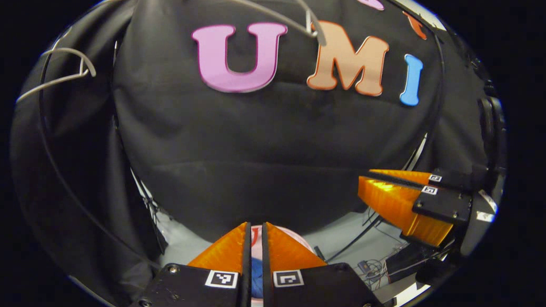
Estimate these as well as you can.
A string stretched from the surface at (131, 161) to the surface at (222, 92) would measure 494 millimeters.
A string stretched from the surface at (136, 138) to the surface at (255, 207) would measure 570 millimeters.
A string stretched from the surface at (298, 280) to the surface at (303, 31) would measure 515 millimeters.
The depth of the surface at (142, 76) is 359 millimeters.
In this image, the depth of the surface at (303, 31) is roughly 329 millimeters.
The nearer to the camera, of the surface at (222, 92) and the surface at (255, 207), is the surface at (222, 92).
